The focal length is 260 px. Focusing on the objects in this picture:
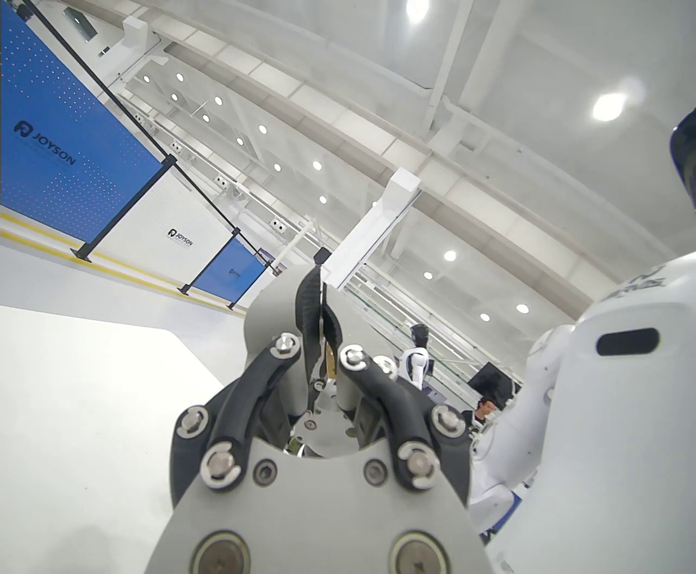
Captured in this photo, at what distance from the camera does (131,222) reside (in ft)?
7.517

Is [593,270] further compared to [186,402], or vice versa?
[593,270]

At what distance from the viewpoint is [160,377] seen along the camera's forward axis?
0.539 metres

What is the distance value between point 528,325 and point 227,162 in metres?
9.707

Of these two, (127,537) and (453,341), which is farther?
(453,341)

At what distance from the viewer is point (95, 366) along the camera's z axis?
424mm

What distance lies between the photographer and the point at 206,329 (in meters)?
2.999

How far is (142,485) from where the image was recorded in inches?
12.36

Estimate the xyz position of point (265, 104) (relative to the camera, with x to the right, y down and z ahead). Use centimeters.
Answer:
(-174.1, -505.2, 689.7)

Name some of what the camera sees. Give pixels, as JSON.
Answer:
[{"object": "key", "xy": [329, 362]}]

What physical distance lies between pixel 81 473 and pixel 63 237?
2.520 meters

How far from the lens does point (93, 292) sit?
178.2cm

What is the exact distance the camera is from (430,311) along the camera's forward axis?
24.574 ft

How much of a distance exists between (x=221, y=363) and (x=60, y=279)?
1411 mm

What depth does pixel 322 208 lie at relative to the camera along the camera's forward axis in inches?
313.52

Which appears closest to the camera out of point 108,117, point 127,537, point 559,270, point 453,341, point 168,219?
point 127,537

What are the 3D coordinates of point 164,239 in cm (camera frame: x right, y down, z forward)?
(-176.1, -53.5, 272.4)

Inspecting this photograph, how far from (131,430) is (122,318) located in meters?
1.891
